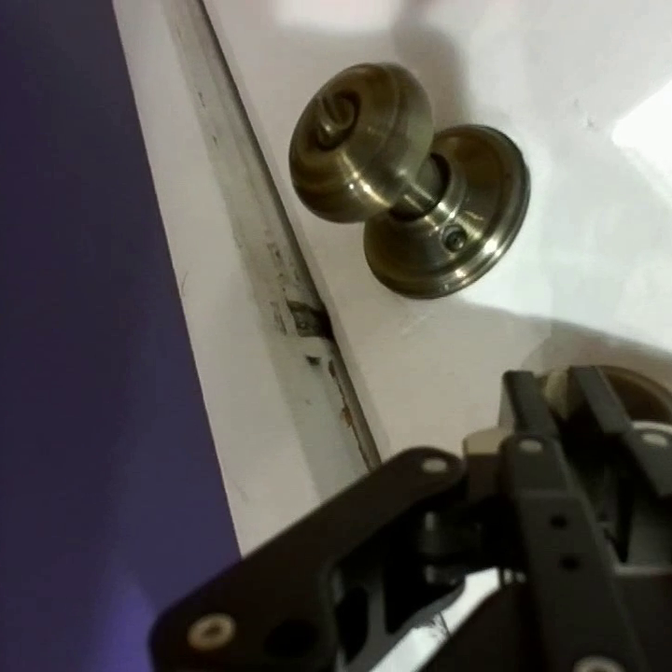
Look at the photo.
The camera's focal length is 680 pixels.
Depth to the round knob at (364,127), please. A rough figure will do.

I'd estimate 8 in.

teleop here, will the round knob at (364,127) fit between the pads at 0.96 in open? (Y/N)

N

